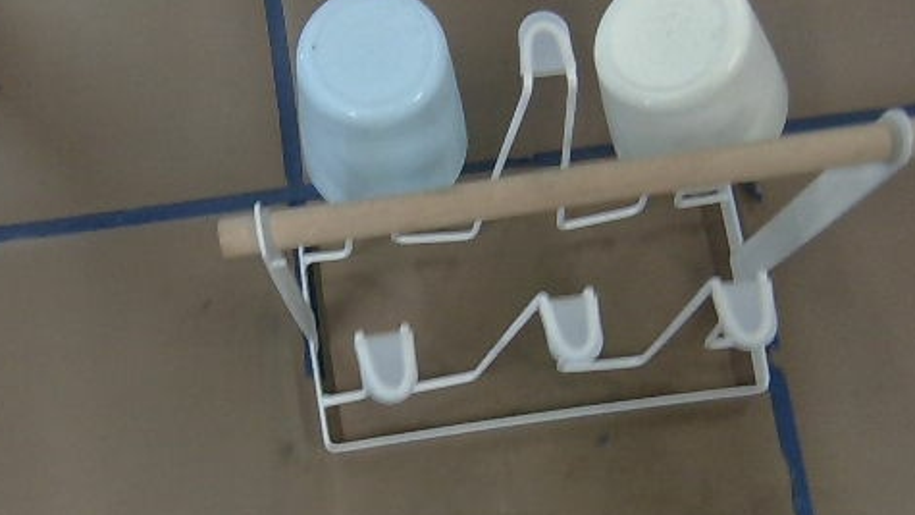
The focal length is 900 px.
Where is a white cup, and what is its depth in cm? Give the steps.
Position in the image: (384, 134)
Endpoints: (300, 101), (454, 80)
Span in pixels = √((454 - 300)² + (101 - 80)²) = 155 px
Real span ≈ 5.8 cm
Depth = focal length · real span / span in pixels = 900 · 5.8 / 155 = 33.7 cm
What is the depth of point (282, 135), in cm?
49.9
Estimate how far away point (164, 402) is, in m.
0.480
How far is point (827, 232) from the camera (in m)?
0.474
